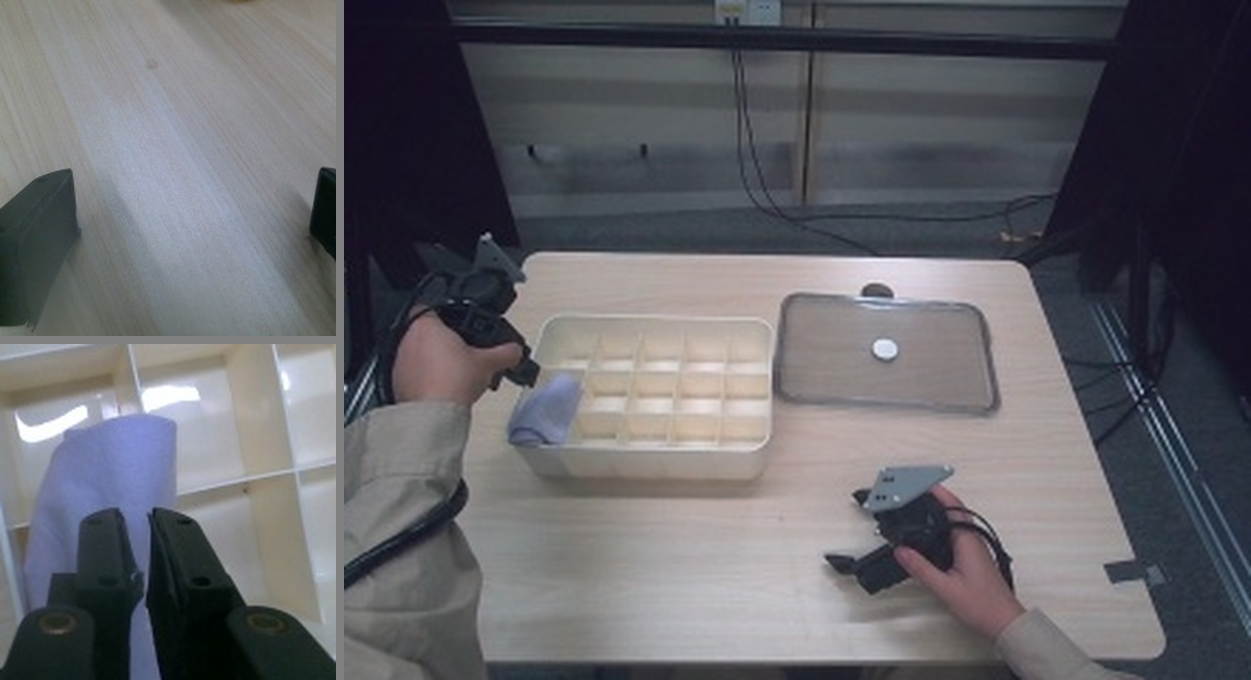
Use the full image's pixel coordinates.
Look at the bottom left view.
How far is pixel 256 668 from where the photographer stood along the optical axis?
6.4 centimetres

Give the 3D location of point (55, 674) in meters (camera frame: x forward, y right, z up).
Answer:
(0.059, -0.014, -0.021)

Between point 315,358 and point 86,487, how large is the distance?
0.526 feet

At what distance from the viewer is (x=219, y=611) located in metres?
0.08

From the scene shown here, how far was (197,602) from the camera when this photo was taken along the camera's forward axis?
7.9 centimetres

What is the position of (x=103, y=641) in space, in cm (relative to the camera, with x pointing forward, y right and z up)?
(7.9, -1.1, -2.2)

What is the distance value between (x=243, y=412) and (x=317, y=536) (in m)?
0.07

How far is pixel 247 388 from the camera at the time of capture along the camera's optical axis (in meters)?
0.22

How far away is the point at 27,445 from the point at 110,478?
8.8 centimetres

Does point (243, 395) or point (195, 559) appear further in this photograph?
point (243, 395)

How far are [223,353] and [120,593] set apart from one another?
19.0cm

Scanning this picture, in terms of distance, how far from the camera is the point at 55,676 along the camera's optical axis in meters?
0.06

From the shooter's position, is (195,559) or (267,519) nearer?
(195,559)

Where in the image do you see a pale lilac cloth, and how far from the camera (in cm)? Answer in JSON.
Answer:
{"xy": [108, 476], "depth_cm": 14.7}

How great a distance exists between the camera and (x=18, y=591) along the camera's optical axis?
146 mm

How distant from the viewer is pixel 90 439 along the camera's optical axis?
15.0 cm

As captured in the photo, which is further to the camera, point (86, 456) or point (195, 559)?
point (86, 456)

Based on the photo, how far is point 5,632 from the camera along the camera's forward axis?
0.711 feet
